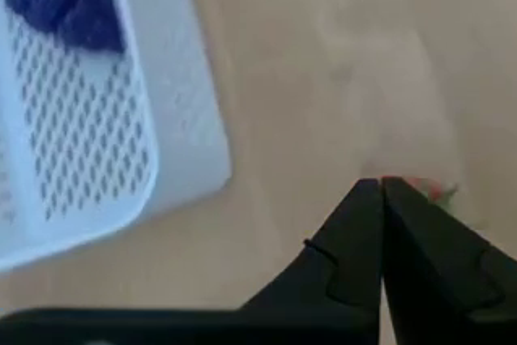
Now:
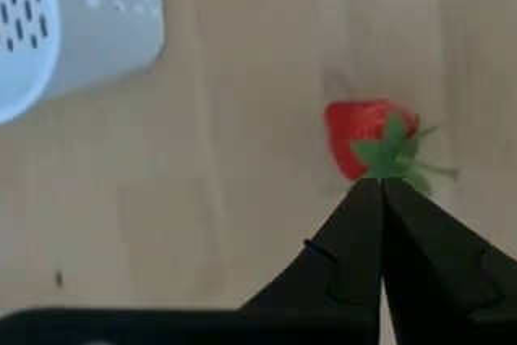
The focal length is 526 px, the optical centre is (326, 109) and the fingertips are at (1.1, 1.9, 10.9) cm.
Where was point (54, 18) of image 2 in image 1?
[152, 147]
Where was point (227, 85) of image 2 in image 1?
[284, 196]
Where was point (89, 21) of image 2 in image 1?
[177, 152]
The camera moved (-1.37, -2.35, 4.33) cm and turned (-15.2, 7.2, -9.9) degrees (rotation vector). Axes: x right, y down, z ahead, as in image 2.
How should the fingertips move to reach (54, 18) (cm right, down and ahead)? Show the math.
In image 1: (152, 147)
Lens distortion: small
Without the rotation = (152, 147) rotated by (15.2, -7.2, 9.9) degrees = (78, -34)
Parallax in y = -34 − 18 = -52 px
Pixels from centre = -34 − 109 = -143 px
Depth = (focal length × move down − pixels from centre × move ahead) ÷ parallax = (526 × (-2.35) − (-143) × 4.33) ÷ (-52) = (-1236.1 − (-619.19)) ÷ (-52) = -616.91 ÷ (-52) = 11.9 cm
Right of the camera = (x − centre x) × depth ÷ focal length = (54 − 326) × 11.9 ÷ 526 = -6.2 cm
Down from the camera = (y − centre y) × depth ÷ focal length = (18 − 109) × 11.9 ÷ 526 = -2.1 cm
From the fingertips = (right, down, depth) − fingertips = (-6.2, -2.1, 11.9) − (1.1, 1.9, 10.9) = (-7.3, -4.0, 1.0) cm
Would closing now pinch that exact spot? no
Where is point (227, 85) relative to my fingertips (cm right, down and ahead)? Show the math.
In image 1: (284, 196)
Lens distortion: small
Without the rotation = (284, 196) rotated by (15.2, -7.2, 9.9) degrees = (214, 42)
Parallax in y = 42 − 85 = -43 px
Pixels from centre = 42 − 109 = -67 px
Depth = (focal length × move down − pixels from centre × move ahead) ÷ parallax = (526 × (-2.35) − (-67) × 4.33) ÷ (-43) = (-1236.1 − (-290.11)) ÷ (-43) = -945.99 ÷ (-43) = 22.0 cm
Right of the camera = (x − centre x) × depth ÷ focal length = (227 − 326) × 22.0 ÷ 526 = -4.1 cm
Down from the camera = (y − centre y) × depth ÷ focal length = (85 − 109) × 22.0 ÷ 526 = -1.0 cm
From the fingertips = (right, down, depth) − fingertips = (-4.1, -1.0, 22.0) − (1.1, 1.9, 10.9) = (-5.2, -2.9, 11.1) cm
Would closing now pinch that exact spot? no
